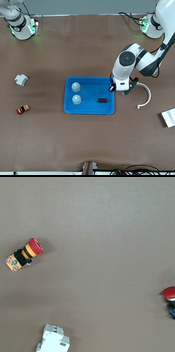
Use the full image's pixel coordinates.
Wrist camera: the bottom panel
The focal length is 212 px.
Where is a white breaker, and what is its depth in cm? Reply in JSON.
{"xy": [53, 344], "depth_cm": 48.6}
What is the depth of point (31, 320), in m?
0.507
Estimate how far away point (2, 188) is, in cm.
42.2
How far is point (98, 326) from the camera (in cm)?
51.0
